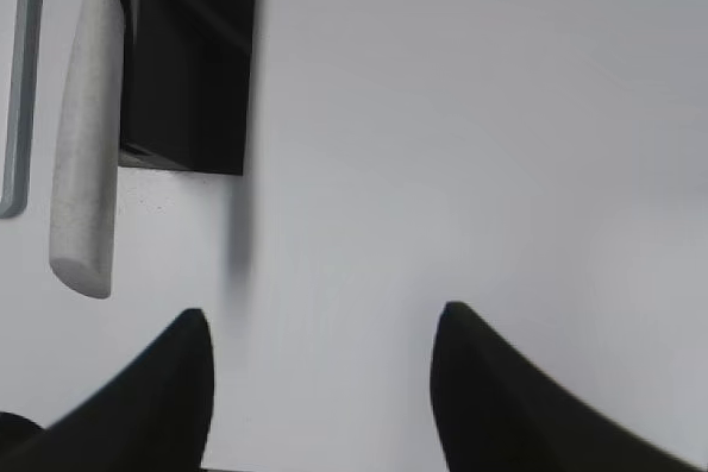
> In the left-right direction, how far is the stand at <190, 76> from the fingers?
left by 7.0 cm
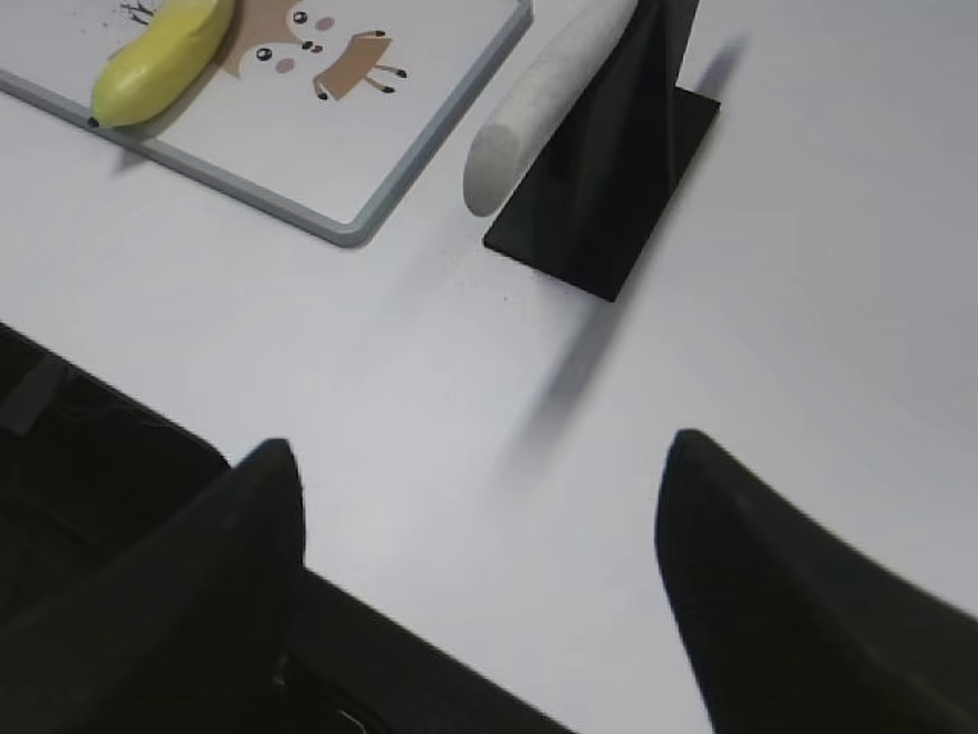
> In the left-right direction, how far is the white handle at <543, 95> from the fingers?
right by 2.3 cm
